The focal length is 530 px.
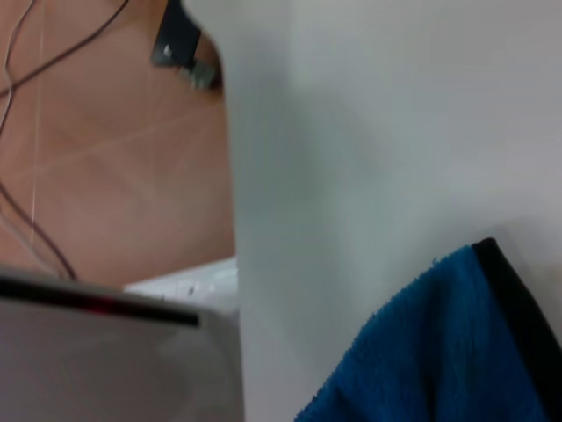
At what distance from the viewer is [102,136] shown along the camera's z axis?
68.8cm

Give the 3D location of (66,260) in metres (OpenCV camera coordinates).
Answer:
(-0.271, 0.059, 0.658)

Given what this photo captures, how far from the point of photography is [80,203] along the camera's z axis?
0.673 m

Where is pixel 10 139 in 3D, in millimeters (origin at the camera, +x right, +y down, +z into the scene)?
(-393, -103, 762)

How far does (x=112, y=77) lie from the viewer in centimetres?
70.7

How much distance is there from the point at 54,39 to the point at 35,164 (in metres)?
0.195

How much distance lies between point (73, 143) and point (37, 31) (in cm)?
22.4

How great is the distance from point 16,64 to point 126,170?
0.999 feet

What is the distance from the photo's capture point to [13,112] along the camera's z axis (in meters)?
0.774

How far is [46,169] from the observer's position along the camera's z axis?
0.714m

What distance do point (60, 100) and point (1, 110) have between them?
4.36 inches

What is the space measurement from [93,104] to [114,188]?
5.26 inches

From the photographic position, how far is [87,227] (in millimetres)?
657

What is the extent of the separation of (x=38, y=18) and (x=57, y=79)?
133 mm

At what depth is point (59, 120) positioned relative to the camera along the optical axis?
72.9 centimetres

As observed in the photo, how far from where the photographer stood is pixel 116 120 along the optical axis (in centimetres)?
68.5

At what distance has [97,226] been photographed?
2.136 ft

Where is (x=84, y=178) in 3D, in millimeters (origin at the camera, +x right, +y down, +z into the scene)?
(-257, -42, 681)
